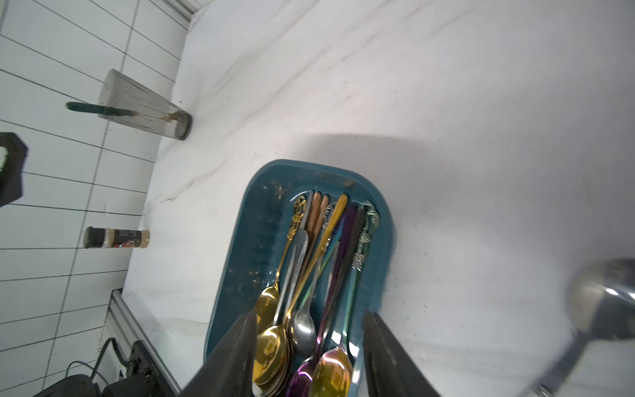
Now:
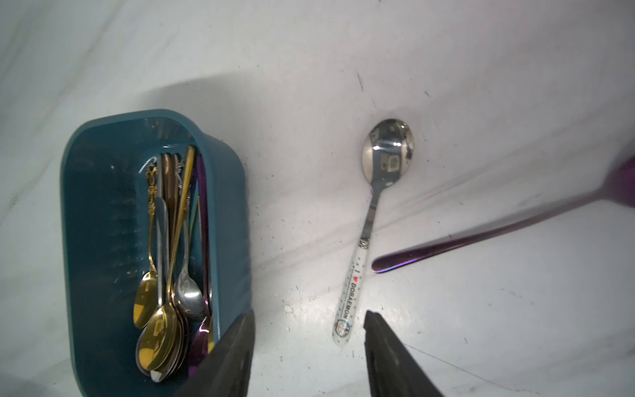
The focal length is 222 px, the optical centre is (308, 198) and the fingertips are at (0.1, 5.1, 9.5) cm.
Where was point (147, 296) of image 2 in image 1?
[265, 310]
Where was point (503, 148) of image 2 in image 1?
out of view
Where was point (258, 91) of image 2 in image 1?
[432, 164]
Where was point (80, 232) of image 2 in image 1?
[241, 239]
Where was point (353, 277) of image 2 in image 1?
out of view
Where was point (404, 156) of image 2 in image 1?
out of view
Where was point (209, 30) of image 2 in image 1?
[393, 95]
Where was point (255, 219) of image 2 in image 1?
[391, 290]
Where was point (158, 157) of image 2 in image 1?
[310, 193]
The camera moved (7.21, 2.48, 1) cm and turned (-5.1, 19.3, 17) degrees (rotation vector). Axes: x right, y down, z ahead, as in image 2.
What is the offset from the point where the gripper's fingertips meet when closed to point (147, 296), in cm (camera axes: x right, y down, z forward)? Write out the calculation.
Same point in image 1: (265, 310)
Lens distortion: small
Without the rotation = (265, 310) rotated by (5.1, -19.3, -17) degrees = (220, 316)
Shift in x = 220 - 147 = 73 px
Pixels from centre = 220 - 308 = -88 px
Depth = (focal length · move right - pixels from centre · move ahead) / shift = (222 · 7.21 - (-88) · 1) / 73 = (1600.62 - (-88)) / 73 = 1688.62 / 73 = 23.1 cm
Right of the camera ≈ -16.7 cm
Down from the camera ≈ 9.5 cm
From the fingertips = (right, down, depth) - fingertips = (-16.7, 9.5, 23.1) - (0.1, 5.1, 9.5) = (-16.8, 4.4, 13.6) cm
Between the fingers? no
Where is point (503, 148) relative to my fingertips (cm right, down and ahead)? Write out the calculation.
Same point in image 1: out of view, so can't triangulate
Depth ≈ 15.7 cm
Right of the camera ≈ 13.9 cm
Down from the camera ≈ -3.3 cm
From the fingertips = (right, down, depth) - fingertips = (13.9, -3.3, 15.7) - (0.1, 5.1, 9.5) = (13.8, -8.4, 6.2) cm
Between the fingers? no
